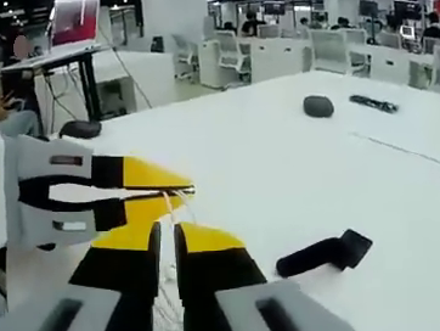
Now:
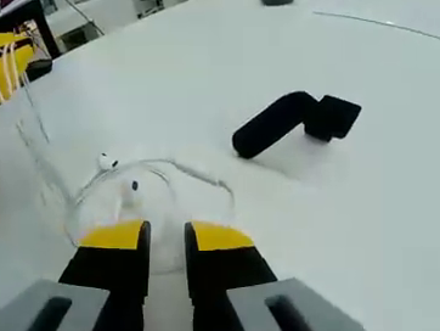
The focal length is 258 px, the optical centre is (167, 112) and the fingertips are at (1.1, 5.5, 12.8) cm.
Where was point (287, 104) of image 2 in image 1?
[320, 247]
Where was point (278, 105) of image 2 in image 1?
[313, 249]
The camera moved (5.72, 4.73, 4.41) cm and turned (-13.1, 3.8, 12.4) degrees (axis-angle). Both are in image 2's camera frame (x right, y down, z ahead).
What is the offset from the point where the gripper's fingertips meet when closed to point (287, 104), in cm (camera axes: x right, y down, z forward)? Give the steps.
In image 1: (320, 247)
Lens distortion: too large to triangulate
Depth by eye ≈ 14.1 cm
Right of the camera ≈ 7.1 cm
Down from the camera ≈ -0.5 cm
From the fingertips = (right, down, depth) − fingertips = (7.1, -0.5, 14.1) − (1.1, 5.5, 12.8) = (6.0, -6.0, 1.3) cm
Would the fingertips close on that exact spot? no
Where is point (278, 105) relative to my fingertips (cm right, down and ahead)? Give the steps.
In image 1: (313, 249)
Lens distortion: too large to triangulate
Depth by eye ≈ 14.4 cm
Right of the camera ≈ 6.7 cm
Down from the camera ≈ -0.4 cm
From the fingertips = (right, down, depth) − fingertips = (6.7, -0.4, 14.4) − (1.1, 5.5, 12.8) = (5.6, -5.9, 1.6) cm
Would the fingertips close on that exact spot? no
